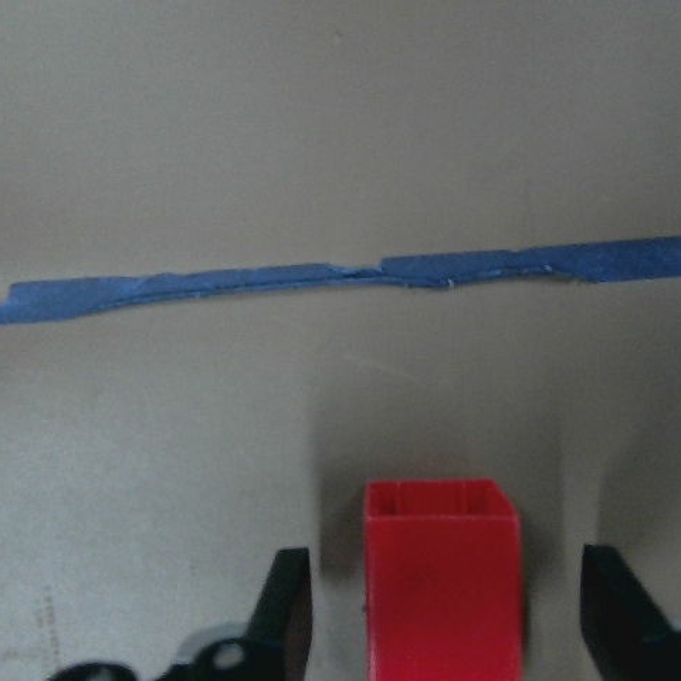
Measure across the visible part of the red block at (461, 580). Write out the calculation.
Physical span ≈ 3.0 cm
Edges: (366, 580), (519, 580)
Span in the image = 519 - 366 = 153 px
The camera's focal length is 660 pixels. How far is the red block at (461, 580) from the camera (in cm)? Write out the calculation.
Distance = focal length × physical span / span in the image = 660 × 3.0 / 153 = 12.9 cm
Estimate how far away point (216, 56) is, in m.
0.160
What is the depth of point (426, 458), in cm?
16.2
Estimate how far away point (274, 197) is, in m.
0.161
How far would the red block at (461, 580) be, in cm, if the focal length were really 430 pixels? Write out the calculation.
Distance = focal length × physical span / span in the image = 430 × 3.0 / 153 = 8.4 cm
